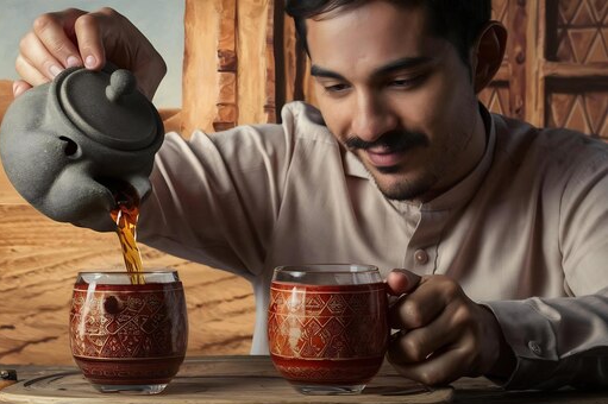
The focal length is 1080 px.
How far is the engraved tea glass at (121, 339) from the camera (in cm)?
113.3
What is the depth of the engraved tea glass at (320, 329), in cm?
111.5
